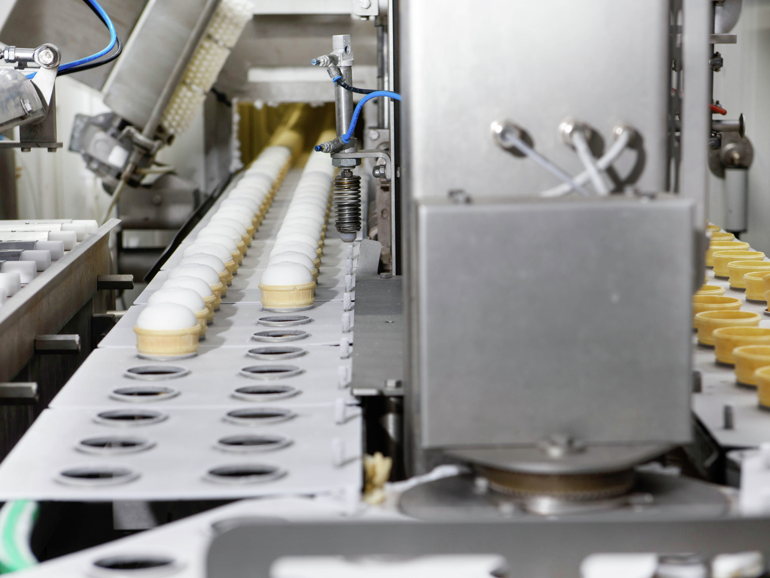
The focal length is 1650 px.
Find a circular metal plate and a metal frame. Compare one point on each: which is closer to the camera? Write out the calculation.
Circular metal plate: at (505, 505), depth ≈ 112.8 cm
Metal frame: at (9, 335), depth ≈ 156.9 cm
Comparison: 112.8 < 156.9
Closer to the camera: circular metal plate
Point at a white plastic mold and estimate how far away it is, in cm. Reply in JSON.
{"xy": [180, 456], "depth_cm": 124.6}
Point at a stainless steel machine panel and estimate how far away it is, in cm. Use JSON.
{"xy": [553, 320], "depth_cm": 111.7}
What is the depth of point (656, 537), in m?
1.01
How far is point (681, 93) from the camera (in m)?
1.24
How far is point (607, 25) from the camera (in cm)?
118.8
